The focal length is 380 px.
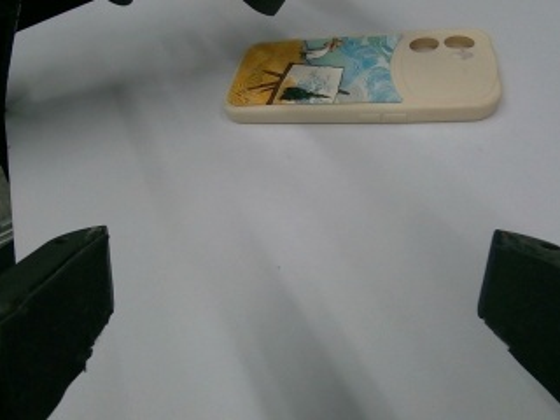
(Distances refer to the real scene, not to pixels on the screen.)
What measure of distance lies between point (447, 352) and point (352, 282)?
4.7 centimetres

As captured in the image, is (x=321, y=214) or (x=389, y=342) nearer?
(x=389, y=342)

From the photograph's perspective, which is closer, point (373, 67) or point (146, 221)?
point (146, 221)

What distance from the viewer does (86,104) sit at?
1.013ft

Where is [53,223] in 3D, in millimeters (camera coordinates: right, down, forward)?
(-145, 8, 235)

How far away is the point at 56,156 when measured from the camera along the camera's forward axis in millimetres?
275

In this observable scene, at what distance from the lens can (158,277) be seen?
19.8cm

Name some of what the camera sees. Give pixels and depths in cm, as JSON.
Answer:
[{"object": "phone case", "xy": [363, 74], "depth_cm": 24.6}]

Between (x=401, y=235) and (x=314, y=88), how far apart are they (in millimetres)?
113

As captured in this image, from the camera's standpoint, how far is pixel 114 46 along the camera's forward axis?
0.36 meters

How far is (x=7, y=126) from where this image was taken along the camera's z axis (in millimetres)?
312

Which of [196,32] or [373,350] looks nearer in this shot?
[373,350]

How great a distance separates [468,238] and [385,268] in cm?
4.1

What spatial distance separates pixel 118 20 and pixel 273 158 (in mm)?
289

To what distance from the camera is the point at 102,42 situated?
14.56 inches

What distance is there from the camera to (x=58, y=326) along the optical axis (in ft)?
0.23

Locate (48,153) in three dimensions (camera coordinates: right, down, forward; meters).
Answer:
(-0.177, -0.044, 0.279)

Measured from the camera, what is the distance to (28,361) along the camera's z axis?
0.200 feet
